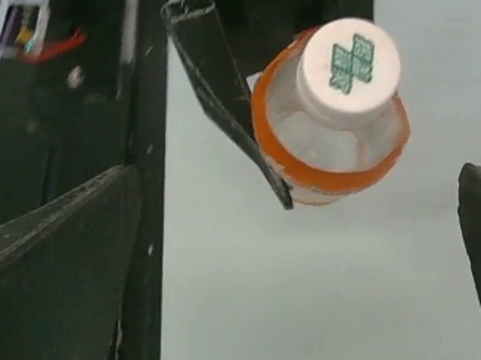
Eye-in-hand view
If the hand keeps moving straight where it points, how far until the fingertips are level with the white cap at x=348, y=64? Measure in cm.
4.2 cm
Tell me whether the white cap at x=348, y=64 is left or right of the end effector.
right
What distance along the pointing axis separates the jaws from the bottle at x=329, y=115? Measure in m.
0.030 m
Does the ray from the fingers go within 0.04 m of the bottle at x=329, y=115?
yes
